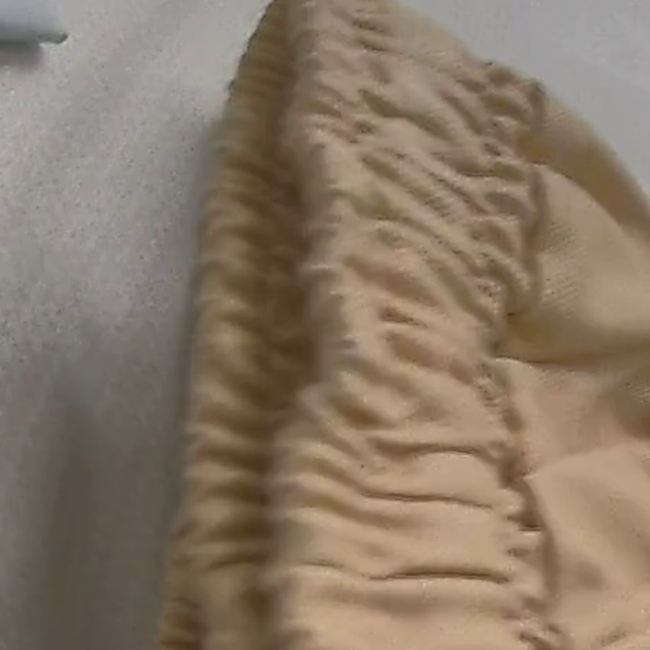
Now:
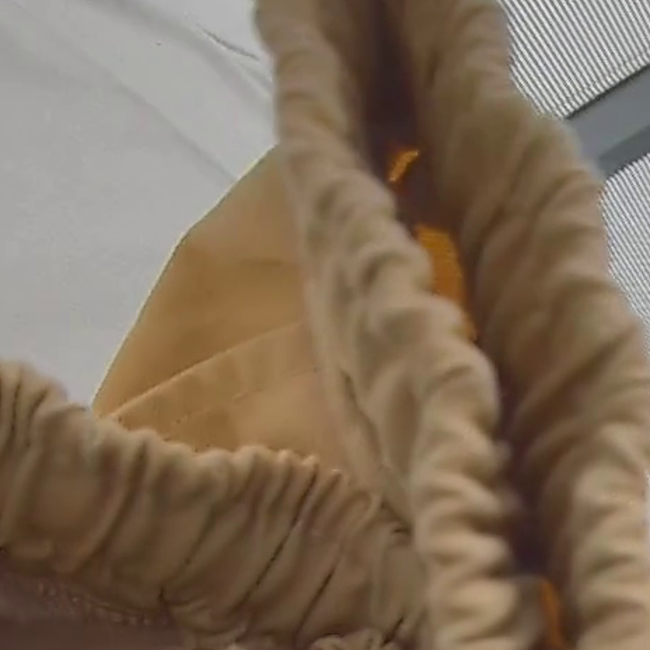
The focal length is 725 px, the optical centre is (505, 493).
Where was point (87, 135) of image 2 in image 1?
out of view
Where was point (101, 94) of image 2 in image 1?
out of view
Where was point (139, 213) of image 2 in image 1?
out of view
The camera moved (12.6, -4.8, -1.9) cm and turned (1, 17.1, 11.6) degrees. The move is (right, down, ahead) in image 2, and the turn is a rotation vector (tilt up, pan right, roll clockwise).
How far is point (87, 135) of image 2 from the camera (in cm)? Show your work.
Match in image 1: out of view, so can't triangulate
Depth ≈ 32.7 cm
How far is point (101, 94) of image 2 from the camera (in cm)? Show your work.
Match in image 1: out of view, so can't triangulate
Depth ≈ 35.0 cm
